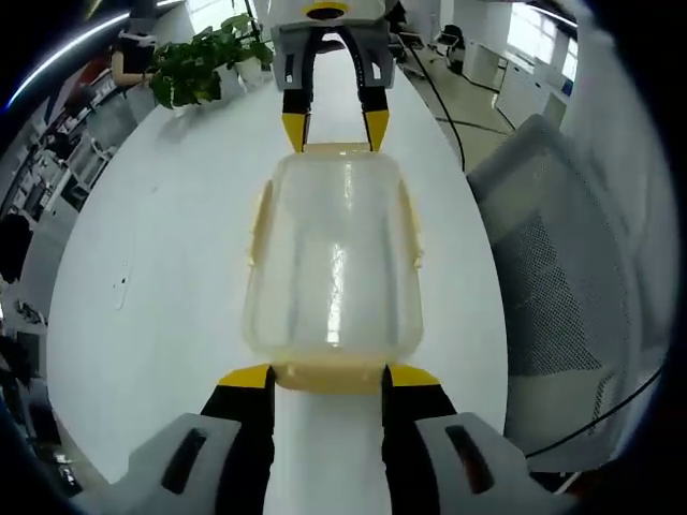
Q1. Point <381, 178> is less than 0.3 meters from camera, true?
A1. Yes.

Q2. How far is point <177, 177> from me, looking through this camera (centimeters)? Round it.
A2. About 37 centimeters.

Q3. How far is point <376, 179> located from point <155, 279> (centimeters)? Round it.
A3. About 35 centimeters.

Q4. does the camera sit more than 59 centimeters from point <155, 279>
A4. No.

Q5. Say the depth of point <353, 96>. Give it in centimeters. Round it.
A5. About 43 centimeters.

